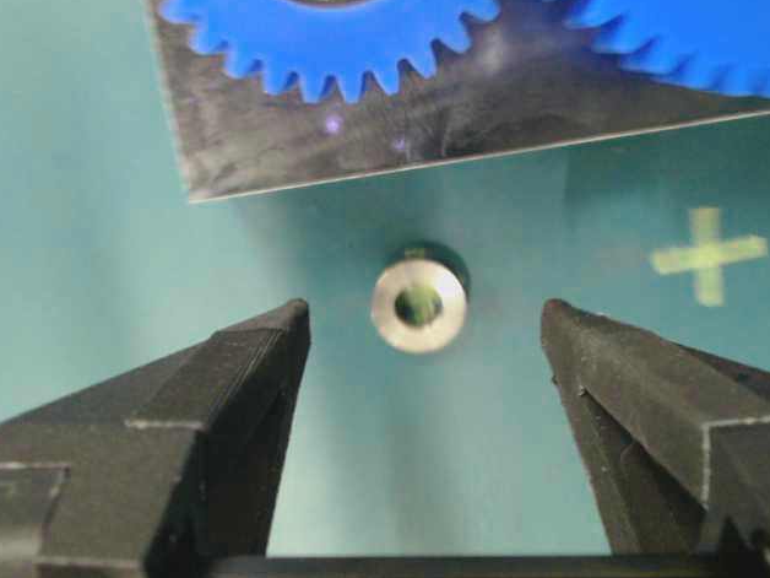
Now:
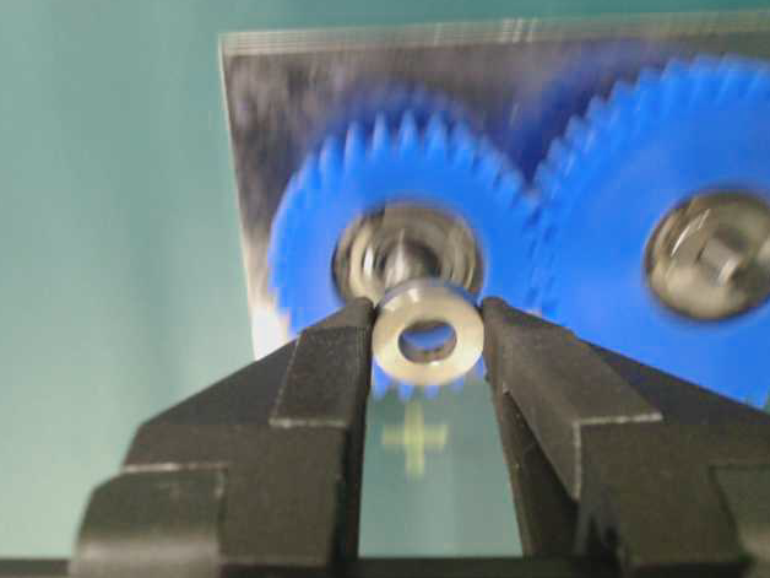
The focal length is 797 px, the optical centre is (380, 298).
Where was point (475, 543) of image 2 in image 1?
[527, 446]
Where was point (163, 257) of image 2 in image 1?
[59, 60]
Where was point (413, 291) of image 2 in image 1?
moved
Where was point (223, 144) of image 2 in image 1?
out of view
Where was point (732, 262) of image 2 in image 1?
out of view
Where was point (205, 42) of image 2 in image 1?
out of view
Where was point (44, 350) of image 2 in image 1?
out of view
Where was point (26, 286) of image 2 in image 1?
out of view
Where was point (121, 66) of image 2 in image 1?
out of view
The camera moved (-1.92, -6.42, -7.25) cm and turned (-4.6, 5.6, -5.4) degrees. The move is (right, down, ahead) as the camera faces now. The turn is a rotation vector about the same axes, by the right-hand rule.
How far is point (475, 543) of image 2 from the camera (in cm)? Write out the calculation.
Same point in image 1: (527, 446)
Lens distortion: small
Without the rotation = (527, 446) rotated by (4.6, -5.6, 5.4) degrees = (435, 388)
Parallax in y = 388 - 543 = -155 px
Pixels from centre = 388 - 298 = 90 px
Depth = (focal length × move down - pixels from centre × move ahead) / parallax = (797 × (-6.42) - 90 × (-7.25)) / (-155) = (-5116.74 - (-652.5)) / (-155) = -4464.24 / (-155) = 28.8 cm
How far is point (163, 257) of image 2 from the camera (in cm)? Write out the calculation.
Same point in image 1: (59, 60)
Lens distortion: small
Without the rotation = (59, 60) rotated by (4.6, -5.6, 5.4) degrees = (-18, -60)
Parallax in y = -60 - 257 = -317 px
Pixels from centre = -60 - 298 = -358 px
Depth = (focal length × move down - pixels from centre × move ahead) / parallax = (797 × (-6.42) - (-358) × (-7.25)) / (-317) = (-5116.74 - 2595.5) / (-317) = -7712.24 / (-317) = 24.3 cm
